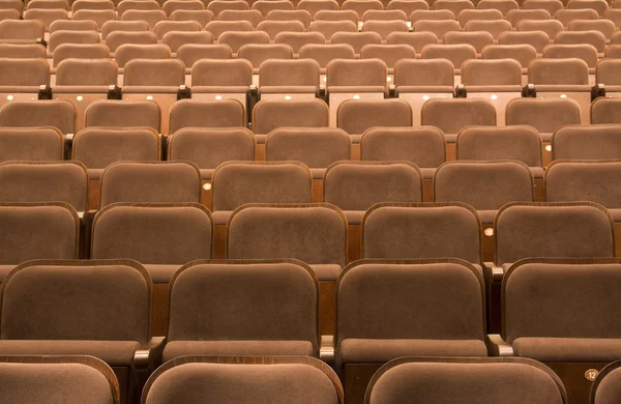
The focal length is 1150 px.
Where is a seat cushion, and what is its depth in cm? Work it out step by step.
Position in the image: (406, 349)
Edges: (338, 351), (485, 347)
Size in pixels = sqrt((485 - 338)^2 + (351 - 347)^2) = 147 px
Real size: about 48.0 cm
Depth = focal length * real size / size in pixels = 1150 * 48.0 / 147 = 375.5 cm
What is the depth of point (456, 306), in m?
3.99
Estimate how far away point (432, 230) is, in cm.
453.5
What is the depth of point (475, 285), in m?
4.00
